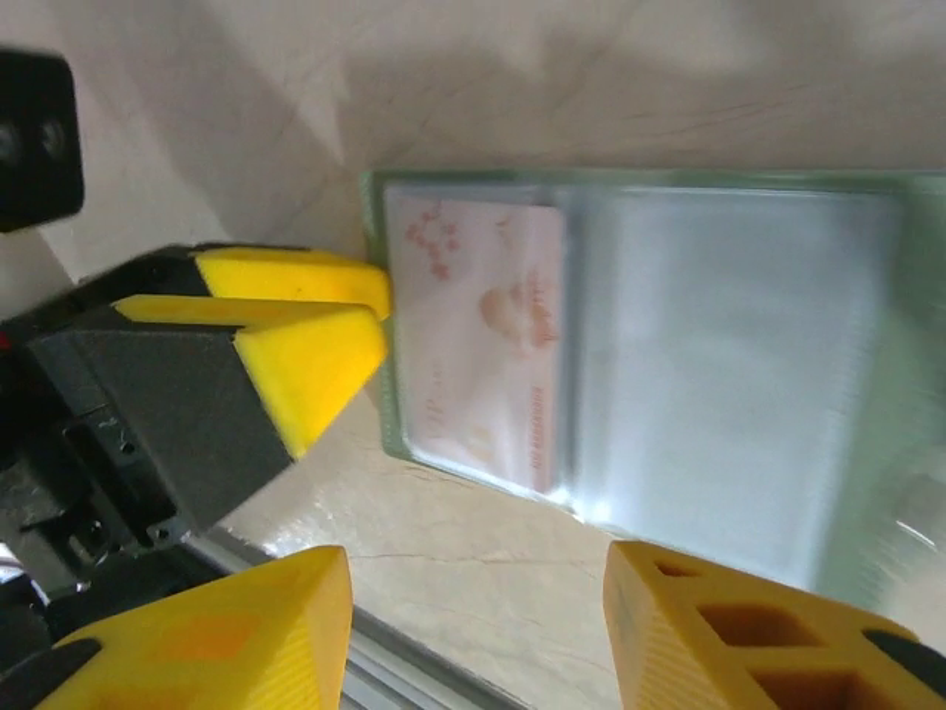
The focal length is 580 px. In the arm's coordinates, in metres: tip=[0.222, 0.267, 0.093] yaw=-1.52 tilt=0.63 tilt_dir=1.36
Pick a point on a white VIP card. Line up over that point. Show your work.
White VIP card: pixel (475, 265)
Going straight down, the gripper lands at: (641, 419)
Error right in the picture: about -0.051 m
Error up in the picture: about 0.037 m
Picture right, in the arm's axes = (cos(yaw), sin(yaw)) = (cos(-1.52), sin(-1.52)) = (0.051, -0.999)
Picture up, in the arm's axes = (-sin(yaw), cos(yaw)) = (0.999, 0.051)
Move = error right * picture right + error up * picture up = -0.051 * (0.051, -0.999) + 0.037 * (0.999, 0.051) = (0.034, 0.053) m
Target = tip + move = (0.222, 0.267) + (0.034, 0.053) = (0.256, 0.320) m
Length of the move = sqrt(0.034^2 + 0.053^2) = 0.063 m
Already lined up (within 0.02 m)? 0.063 >= 0.02, so no
